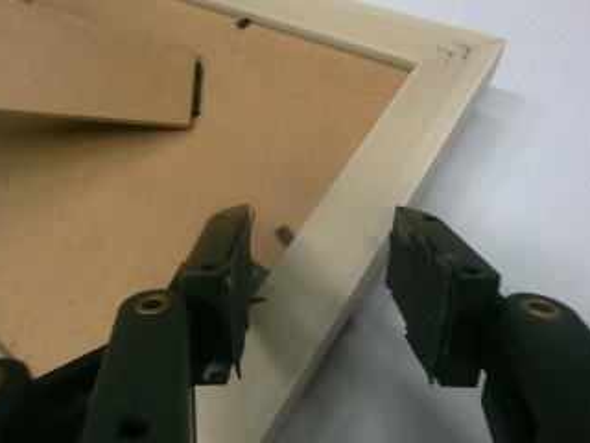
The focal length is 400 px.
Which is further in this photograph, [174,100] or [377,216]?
[174,100]

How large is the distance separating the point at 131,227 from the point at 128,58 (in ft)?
0.248

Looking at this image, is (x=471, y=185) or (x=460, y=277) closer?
(x=460, y=277)

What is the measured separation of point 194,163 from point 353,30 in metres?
0.089

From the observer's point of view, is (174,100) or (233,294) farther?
(174,100)

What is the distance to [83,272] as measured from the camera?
12.8 centimetres

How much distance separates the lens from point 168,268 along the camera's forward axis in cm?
12.3

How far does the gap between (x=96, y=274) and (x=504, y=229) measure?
0.137 m

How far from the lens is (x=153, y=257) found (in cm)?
12.8

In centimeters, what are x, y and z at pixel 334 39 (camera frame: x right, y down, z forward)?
(1.7, -7.9, 17.5)

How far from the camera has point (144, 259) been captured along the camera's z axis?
0.128 meters

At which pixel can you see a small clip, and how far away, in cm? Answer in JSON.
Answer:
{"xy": [284, 237], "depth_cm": 11.8}

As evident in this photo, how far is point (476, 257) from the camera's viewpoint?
2.89 inches

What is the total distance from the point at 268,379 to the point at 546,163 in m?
0.130

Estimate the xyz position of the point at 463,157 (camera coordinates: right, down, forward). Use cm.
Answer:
(6.5, -2.5, 15.7)

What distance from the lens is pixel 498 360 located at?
0.209 feet

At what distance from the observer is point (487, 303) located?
6.8cm

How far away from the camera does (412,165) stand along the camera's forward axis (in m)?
0.124
